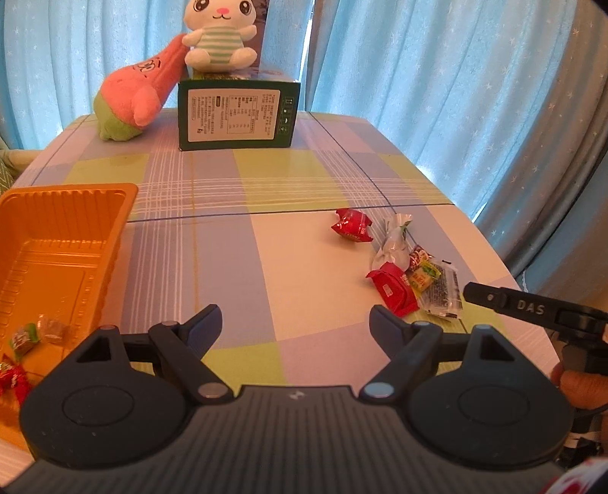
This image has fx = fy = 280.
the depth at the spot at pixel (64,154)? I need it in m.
About 0.391 m from the camera.
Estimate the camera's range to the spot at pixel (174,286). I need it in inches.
The camera is 10.4 in from the spot at pixel (174,286).
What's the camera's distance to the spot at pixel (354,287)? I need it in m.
Close to 0.308 m.
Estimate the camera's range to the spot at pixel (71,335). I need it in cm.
That's 19.5 cm.
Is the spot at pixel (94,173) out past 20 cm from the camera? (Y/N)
Y
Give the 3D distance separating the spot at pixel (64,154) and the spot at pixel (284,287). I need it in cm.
About 49.7 cm.
